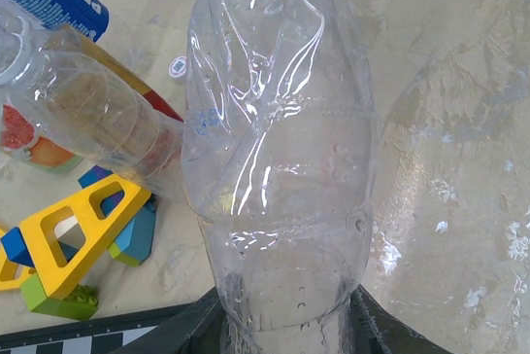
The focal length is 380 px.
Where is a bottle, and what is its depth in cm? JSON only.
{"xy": [66, 93], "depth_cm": 23.2}
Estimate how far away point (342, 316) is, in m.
0.10
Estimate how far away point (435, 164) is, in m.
0.32
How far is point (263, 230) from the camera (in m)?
0.08
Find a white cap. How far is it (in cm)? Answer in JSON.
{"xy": [178, 65], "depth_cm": 43.4}
